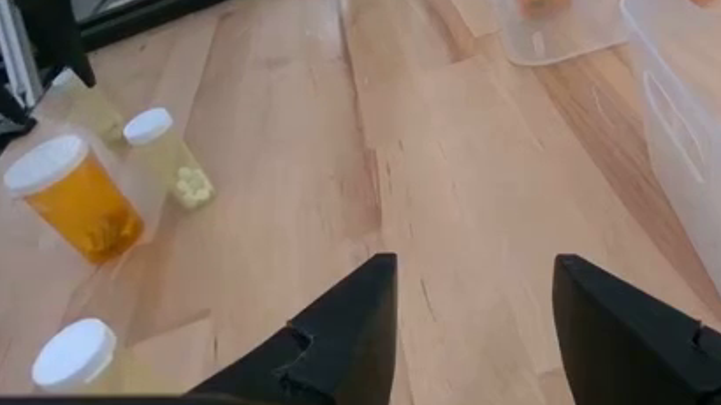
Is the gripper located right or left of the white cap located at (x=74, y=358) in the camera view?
Right
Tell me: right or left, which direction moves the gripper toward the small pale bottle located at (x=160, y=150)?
Left
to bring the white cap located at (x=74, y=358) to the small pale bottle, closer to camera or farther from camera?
Farther
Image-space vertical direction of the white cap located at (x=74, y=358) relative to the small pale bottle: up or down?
Down
